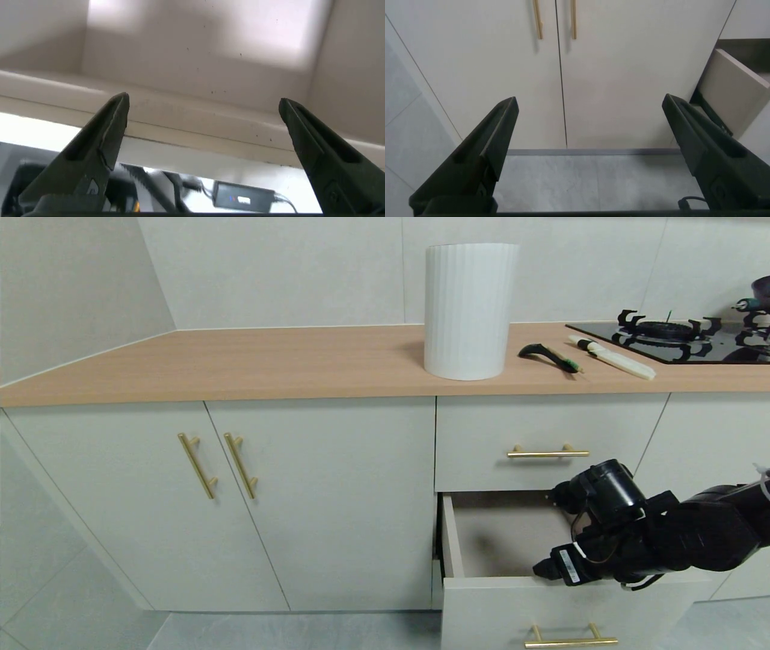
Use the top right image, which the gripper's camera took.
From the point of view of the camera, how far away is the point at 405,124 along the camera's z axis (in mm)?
505

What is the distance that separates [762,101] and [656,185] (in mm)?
452

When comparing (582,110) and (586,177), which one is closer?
(582,110)

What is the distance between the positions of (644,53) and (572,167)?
50.1 centimetres

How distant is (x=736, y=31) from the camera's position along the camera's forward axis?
46.4cm

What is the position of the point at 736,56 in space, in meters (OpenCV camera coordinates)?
(0.436, -0.147, 0.525)

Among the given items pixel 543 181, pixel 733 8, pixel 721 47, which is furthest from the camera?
pixel 543 181

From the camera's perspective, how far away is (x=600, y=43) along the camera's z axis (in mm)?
474

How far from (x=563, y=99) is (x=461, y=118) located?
1.081 ft

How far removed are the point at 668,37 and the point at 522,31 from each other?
0.35 meters

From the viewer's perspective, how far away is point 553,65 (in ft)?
1.66

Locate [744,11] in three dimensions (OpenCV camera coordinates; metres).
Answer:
(0.380, -0.223, 0.435)

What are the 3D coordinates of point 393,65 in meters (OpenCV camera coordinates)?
(-0.445, -0.107, 0.468)

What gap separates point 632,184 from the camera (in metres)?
0.72

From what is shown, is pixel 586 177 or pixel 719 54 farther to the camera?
pixel 586 177

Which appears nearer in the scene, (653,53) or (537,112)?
(653,53)

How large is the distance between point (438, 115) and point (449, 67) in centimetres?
19.3

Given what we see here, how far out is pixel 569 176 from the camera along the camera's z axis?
751mm

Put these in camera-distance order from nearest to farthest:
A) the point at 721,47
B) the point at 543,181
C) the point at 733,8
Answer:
the point at 733,8
the point at 721,47
the point at 543,181

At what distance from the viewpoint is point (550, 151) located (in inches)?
31.56

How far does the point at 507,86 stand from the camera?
54.2cm

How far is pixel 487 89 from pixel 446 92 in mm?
118

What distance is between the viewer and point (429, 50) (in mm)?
470
